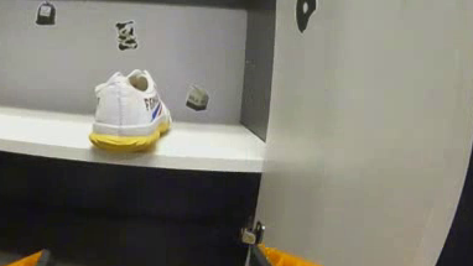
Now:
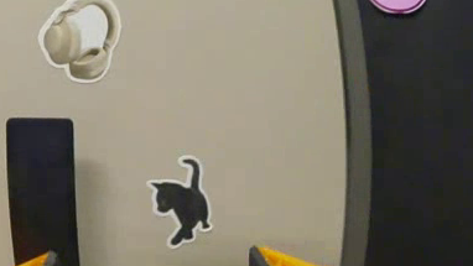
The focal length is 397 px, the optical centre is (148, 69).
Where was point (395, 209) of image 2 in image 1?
hidden
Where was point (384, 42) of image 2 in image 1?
out of view
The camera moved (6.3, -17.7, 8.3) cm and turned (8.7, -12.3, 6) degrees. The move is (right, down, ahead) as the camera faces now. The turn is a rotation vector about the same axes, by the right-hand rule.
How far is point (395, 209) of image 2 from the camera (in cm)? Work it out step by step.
Match in image 1: hidden, so can't triangulate
Depth ~ 61.6 cm
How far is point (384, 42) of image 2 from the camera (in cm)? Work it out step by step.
Match in image 1: out of view, so can't triangulate
Depth ~ 68.5 cm
